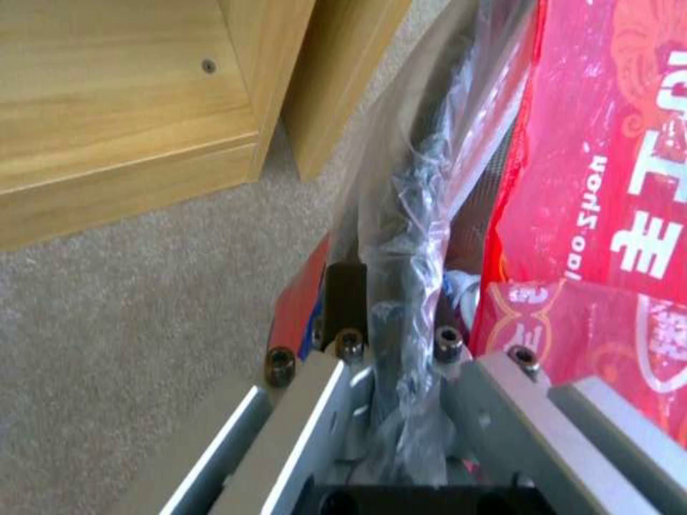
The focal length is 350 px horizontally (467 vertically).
Q1. What is the depth value of the spot at pixel (379, 265)?
1. 2 cm 2. 5 cm 3. 11 cm 4. 1 cm
A1. 3

Q2. Tell me the distance from the camera to the spot at pixel (454, 166).
1. 12 cm 2. 8 cm
A2. 1

Q3. depth of the spot at pixel (584, 126)
1. 18 cm 2. 11 cm
A3. 2

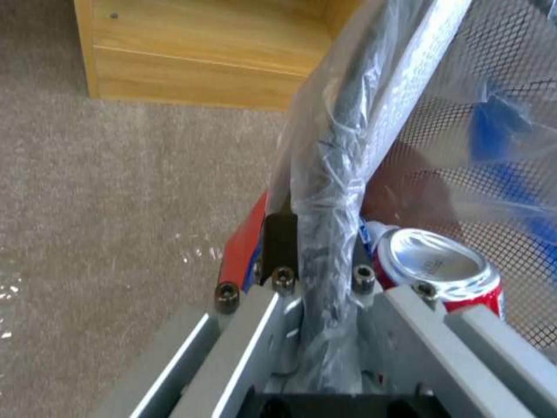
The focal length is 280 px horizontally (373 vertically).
Q4. What is the depth value of the spot at pixel (82, 320)?
1. 20 cm 2. 38 cm 3. 138 cm 4. 73 cm
A4. 2

Q5. Tell me the distance from the camera to the spot at pixel (270, 307).
1. 9 cm 2. 18 cm
A5. 1

Q6. depth of the spot at pixel (313, 44)
1. 25 cm 2. 16 cm 3. 68 cm 4. 42 cm
A6. 3

